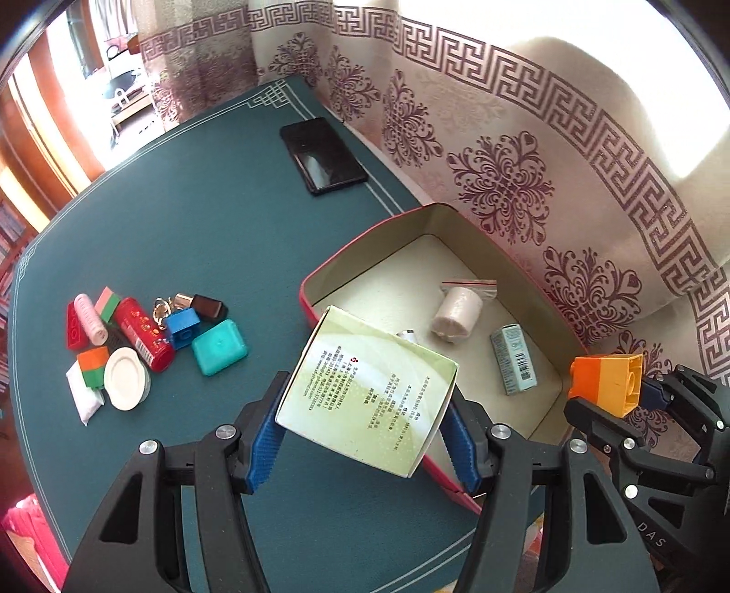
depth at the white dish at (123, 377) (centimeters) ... 19
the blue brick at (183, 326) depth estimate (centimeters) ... 20
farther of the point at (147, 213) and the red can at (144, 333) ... point at (147, 213)
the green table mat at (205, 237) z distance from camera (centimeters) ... 27
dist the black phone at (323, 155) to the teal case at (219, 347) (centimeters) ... 25
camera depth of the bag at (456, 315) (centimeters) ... 21
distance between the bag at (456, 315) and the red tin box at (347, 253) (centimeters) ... 10
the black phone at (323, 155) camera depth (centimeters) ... 31
